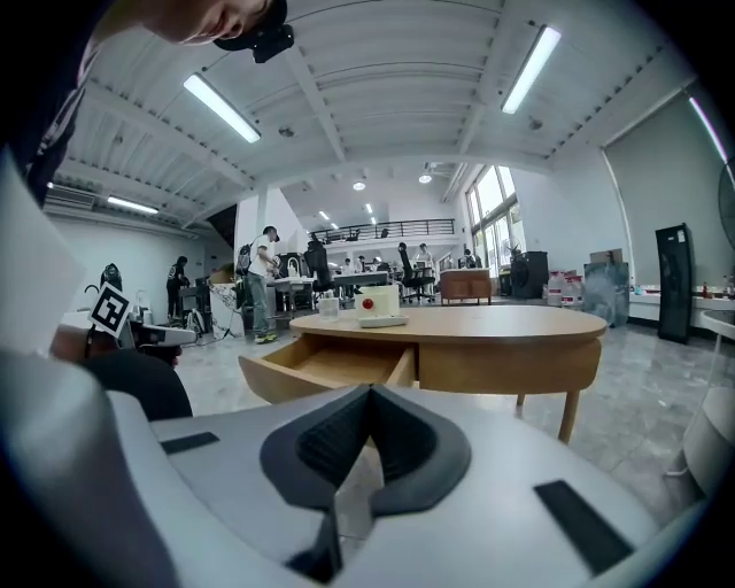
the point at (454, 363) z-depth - 12.4 inches
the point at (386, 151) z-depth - 91.4 inches
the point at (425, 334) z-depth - 12.7 inches
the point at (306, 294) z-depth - 109.1 inches
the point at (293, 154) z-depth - 89.5 inches
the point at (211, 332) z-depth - 97.2 inches
